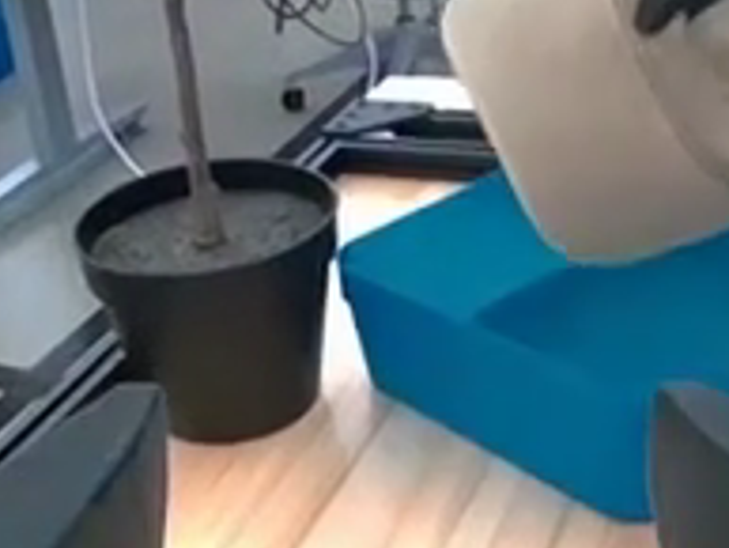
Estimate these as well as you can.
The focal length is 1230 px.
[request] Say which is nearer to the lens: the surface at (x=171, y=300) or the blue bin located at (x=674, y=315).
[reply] surface at (x=171, y=300)
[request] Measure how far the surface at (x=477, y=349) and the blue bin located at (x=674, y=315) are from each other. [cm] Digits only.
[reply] 15.9
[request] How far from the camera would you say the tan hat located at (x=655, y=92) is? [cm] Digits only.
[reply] 47.8
